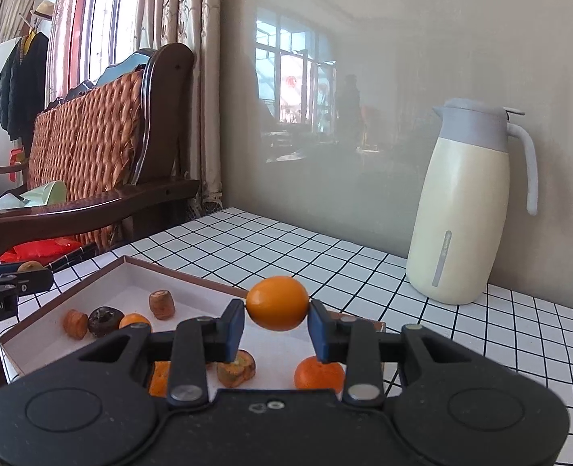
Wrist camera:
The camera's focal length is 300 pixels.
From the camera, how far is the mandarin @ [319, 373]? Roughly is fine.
22 centimeters

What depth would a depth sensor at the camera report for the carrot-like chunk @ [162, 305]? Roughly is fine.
31 centimeters

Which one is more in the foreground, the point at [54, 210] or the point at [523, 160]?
the point at [523, 160]

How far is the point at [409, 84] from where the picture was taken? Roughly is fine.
44 centimeters

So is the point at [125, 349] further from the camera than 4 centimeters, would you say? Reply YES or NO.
YES

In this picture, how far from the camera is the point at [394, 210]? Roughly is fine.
52 centimeters

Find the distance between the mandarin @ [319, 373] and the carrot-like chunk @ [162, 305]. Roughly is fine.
19 centimeters

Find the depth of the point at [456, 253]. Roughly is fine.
34 centimeters

